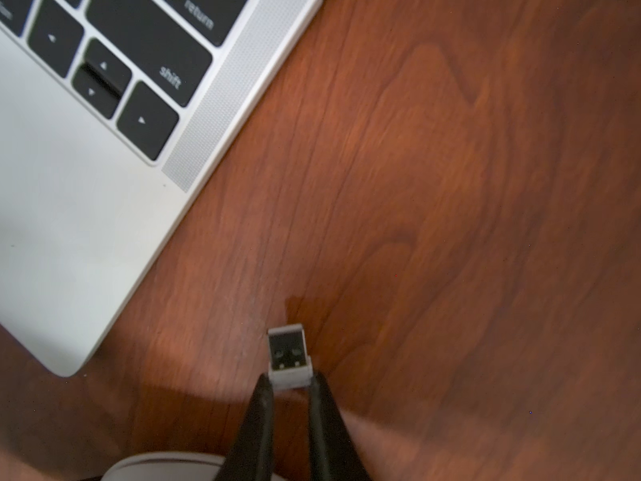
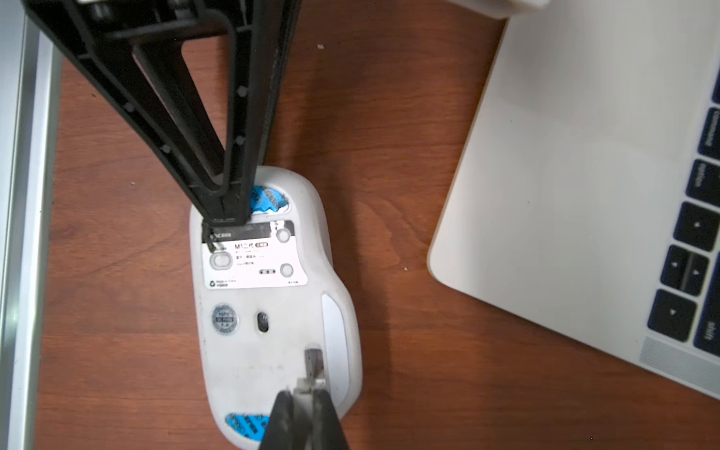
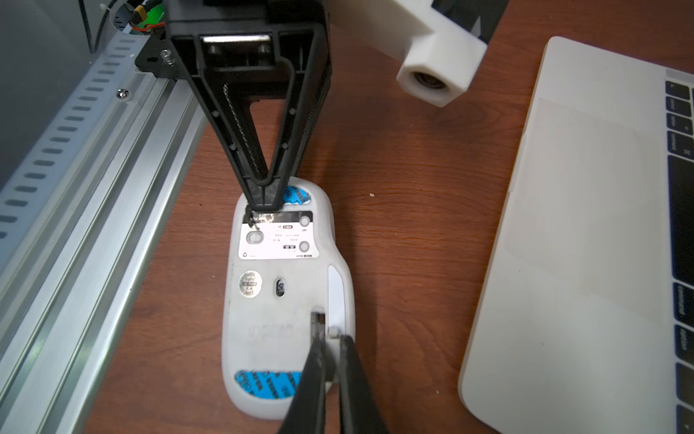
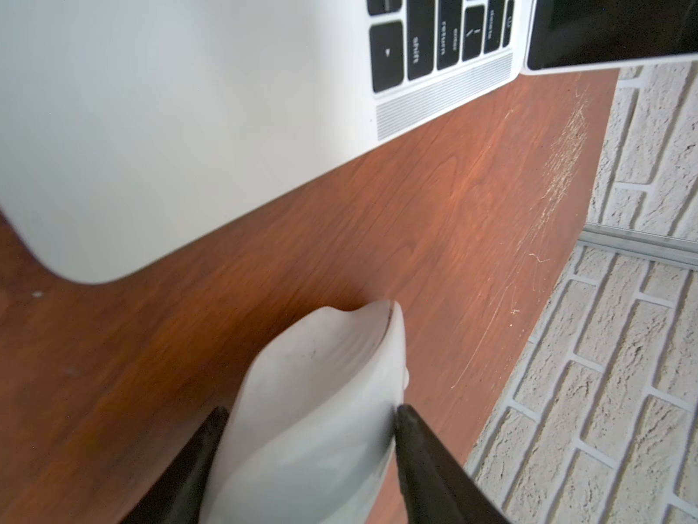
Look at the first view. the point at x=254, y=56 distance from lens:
7.5 cm
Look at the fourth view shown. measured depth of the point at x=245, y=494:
6.3 cm
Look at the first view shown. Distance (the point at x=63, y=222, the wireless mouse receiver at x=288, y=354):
9.4 cm
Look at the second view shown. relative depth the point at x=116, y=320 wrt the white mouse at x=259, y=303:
2.5 cm
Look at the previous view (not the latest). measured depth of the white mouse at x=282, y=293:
11.9 cm
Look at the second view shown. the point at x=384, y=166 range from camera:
16.6 cm
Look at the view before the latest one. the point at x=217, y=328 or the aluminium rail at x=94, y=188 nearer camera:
the point at x=217, y=328
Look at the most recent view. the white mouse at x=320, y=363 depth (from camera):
8.7 cm
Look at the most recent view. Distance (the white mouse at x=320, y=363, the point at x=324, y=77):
7.8 cm
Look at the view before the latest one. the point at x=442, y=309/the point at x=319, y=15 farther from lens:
the point at x=442, y=309
